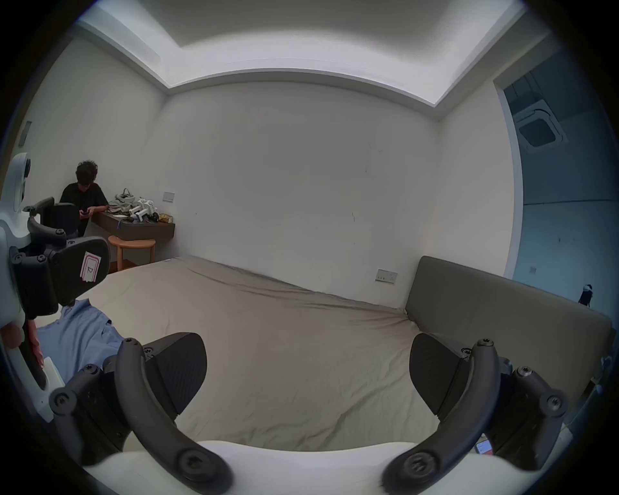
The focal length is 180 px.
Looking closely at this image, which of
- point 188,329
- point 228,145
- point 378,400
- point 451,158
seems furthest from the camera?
point 228,145

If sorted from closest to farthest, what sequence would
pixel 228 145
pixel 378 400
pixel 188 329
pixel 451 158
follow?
1. pixel 378 400
2. pixel 188 329
3. pixel 451 158
4. pixel 228 145

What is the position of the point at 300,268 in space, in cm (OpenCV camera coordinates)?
(-7.2, 16.6, 145.5)

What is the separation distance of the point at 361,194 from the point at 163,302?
1.485 metres

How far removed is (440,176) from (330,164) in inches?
38.71

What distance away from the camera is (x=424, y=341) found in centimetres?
7.7

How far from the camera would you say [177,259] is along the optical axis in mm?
1284

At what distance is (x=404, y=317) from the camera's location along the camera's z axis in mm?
1234

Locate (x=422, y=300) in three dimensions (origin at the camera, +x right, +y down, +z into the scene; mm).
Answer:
(834, 390, 1157)

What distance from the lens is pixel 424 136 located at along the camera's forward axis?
1268mm

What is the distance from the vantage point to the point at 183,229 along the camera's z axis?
150.1 cm

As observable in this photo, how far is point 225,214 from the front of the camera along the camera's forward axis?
4.776ft

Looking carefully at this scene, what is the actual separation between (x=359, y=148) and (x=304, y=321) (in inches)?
53.38

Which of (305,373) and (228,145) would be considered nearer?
(305,373)

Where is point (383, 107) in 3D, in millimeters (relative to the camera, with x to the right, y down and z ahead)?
(682, -1294, 1275)

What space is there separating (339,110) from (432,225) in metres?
1.287

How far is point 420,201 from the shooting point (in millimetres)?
1334

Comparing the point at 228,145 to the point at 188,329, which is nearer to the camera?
the point at 188,329

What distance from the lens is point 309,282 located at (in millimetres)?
1460

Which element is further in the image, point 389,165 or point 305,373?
point 389,165

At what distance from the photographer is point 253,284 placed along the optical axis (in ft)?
4.163

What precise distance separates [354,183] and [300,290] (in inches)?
37.09

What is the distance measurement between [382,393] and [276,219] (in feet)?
4.315
